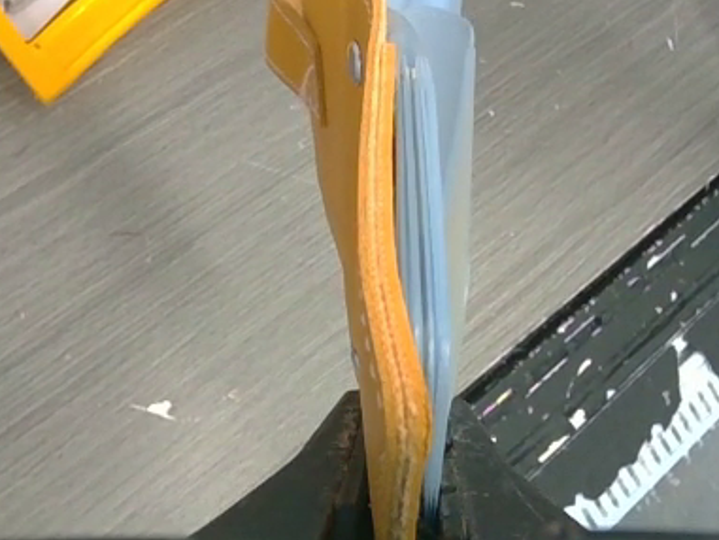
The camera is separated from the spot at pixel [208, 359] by 444 millimeters.
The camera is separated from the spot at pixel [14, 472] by 408 millimeters.
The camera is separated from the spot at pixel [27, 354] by 416 millimeters.
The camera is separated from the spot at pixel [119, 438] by 425 millimeters.
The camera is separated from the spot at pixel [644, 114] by 556 millimeters.
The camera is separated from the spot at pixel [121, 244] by 436 millimeters.
